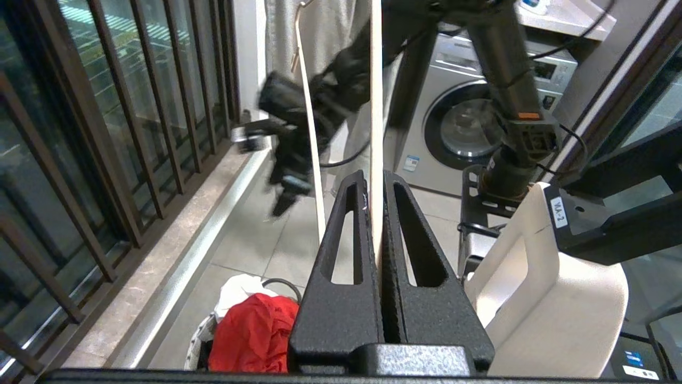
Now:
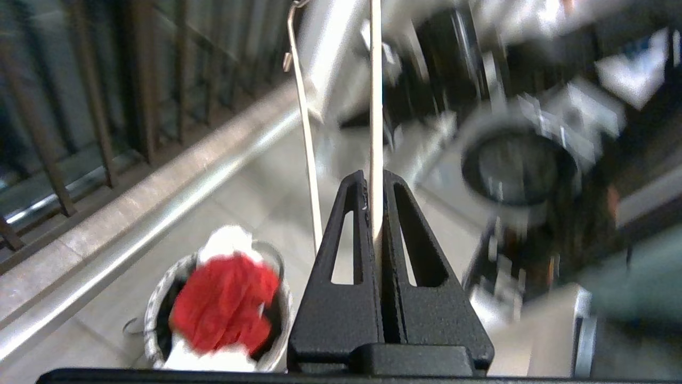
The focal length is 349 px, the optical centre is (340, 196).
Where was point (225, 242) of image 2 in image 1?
[236, 290]
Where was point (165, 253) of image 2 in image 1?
[184, 328]
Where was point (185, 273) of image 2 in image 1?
[209, 334]
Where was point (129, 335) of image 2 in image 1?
out of view
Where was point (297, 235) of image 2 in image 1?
[302, 266]
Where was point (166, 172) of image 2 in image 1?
[158, 250]
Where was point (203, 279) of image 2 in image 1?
[227, 329]
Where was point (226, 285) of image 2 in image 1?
[252, 327]
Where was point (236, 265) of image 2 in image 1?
[254, 306]
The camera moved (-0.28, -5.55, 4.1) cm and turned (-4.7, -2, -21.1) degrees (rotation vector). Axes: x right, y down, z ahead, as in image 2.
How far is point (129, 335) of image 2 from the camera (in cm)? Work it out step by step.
Match in image 1: out of view, so can't triangulate
Estimated depth ~ 111.2 cm
